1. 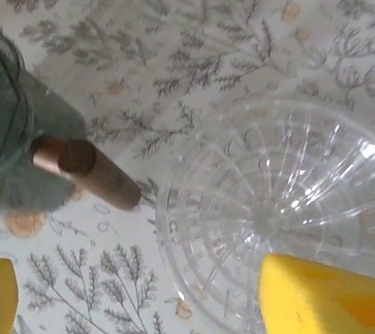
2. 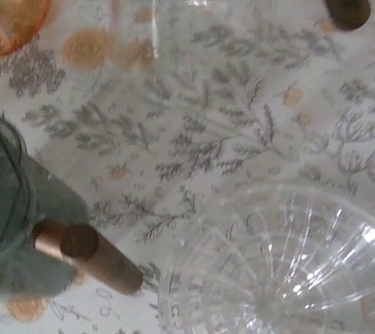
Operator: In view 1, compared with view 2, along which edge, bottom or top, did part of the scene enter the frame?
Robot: bottom
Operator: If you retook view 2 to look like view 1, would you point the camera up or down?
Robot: down
